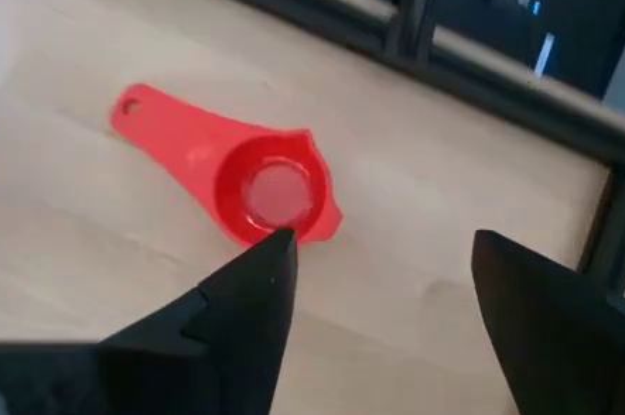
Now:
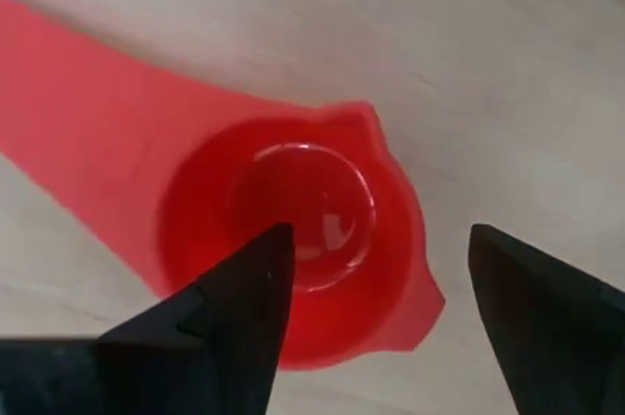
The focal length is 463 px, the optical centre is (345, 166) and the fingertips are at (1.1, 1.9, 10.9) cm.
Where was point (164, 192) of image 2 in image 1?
[220, 170]
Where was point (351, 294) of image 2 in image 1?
[298, 220]
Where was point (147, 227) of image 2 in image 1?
[210, 185]
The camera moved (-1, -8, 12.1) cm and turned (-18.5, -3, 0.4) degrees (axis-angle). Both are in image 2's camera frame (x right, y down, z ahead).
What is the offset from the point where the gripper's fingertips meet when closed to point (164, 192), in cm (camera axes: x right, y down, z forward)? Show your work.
In image 1: (220, 170)
Lens distortion: small
Corrected for the turn = (220, 170) rotated by (18.5, 3, -0.4) degrees = (240, 17)
Shift in y = 17 - 192 = -175 px
Pixels from centre = 17 - 166 = -149 px
Depth = (focal length · move down - pixels from centre · move ahead) / shift = (463 · (-8) - (-149) · 12.1) / (-175) = (-3704 - (-1802.9)) / (-175) = -1901.1 / (-175) = 10.9 cm
Right of the camera = (x - centre x) · depth / focal length = (164 - 345) · 10.9 / 463 = -4.3 cm
Down from the camera = (y - centre y) · depth / focal length = (192 - 166) · 10.9 / 463 = 0.6 cm
From the fingertips = (right, down, depth) - fingertips = (-4.3, 0.6, 10.9) - (1.1, 1.9, 10.9) = (-5.4, -1.3, 0.0) cm
Would the fingertips close on that exact spot? no
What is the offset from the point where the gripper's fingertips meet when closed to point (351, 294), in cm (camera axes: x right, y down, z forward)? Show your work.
In image 1: (298, 220)
Lens distortion: small
Corrected for the turn = (298, 220) rotated by (18.5, 3, -0.4) degrees = (322, 69)
Shift in y = 69 - 294 = -225 px
Pixels from centre = 69 - 166 = -97 px
Depth = (focal length · move down - pixels from centre · move ahead) / shift = (463 · (-8) - (-97) · 12.1) / (-225) = (-3704 - (-1173.7)) / (-225) = -2530.3 / (-225) = 11.2 cm
Right of the camera = (x - centre x) · depth / focal length = (351 - 345) · 11.2 / 463 = 0.1 cm
Down from the camera = (y - centre y) · depth / focal length = (294 - 166) · 11.2 / 463 = 3.1 cm
From the fingertips = (right, down, depth) - fingertips = (0.1, 3.1, 11.2) - (1.1, 1.9, 10.9) = (-1.0, 1.2, 0.3) cm
Would the fingertips close on that exact spot? maybe
